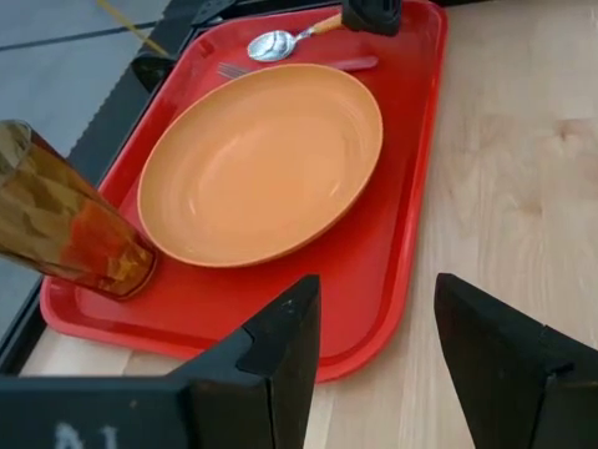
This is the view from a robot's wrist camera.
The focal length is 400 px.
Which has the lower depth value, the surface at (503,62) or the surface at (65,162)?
the surface at (65,162)
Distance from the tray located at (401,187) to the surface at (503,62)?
18.6 centimeters
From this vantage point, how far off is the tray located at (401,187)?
35.5 centimeters
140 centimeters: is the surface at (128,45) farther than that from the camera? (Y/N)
Y
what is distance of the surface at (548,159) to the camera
31.9 centimeters
